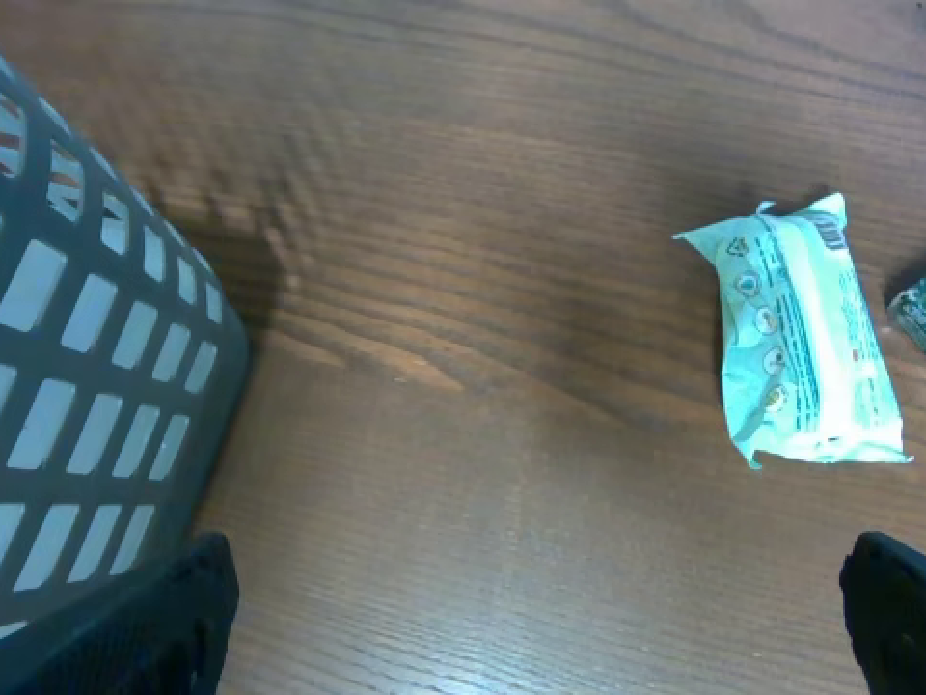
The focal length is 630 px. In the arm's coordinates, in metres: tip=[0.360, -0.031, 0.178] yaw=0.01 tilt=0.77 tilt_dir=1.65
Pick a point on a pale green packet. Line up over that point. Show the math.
Pale green packet: at (811, 408)
Where the gripper would land: (558, 558)
Gap right in the picture ≈ 0.102 m
Gap up in the picture ≈ 0.058 m
Picture right, in the arm's axes = (cos(yaw), sin(yaw)) = (cos(0.01), sin(0.01)) = (1.000, 0.010)
Picture up, in the arm's axes = (-sin(yaw), cos(yaw)) = (-0.010, 1.000)
Move = gap right · picture right + gap up · picture up = 0.102 · (1.000, 0.010) + 0.058 · (-0.010, 1.000) = (0.101, 0.059) m
Goal = tip + move = (0.360, -0.031) + (0.101, 0.059) = (0.461, 0.028) m
Distance to move = √(0.101² + 0.059²) = 0.117 m
Lined up before the move (within 0.02 m)? 0.117 ≥ 0.02, so no
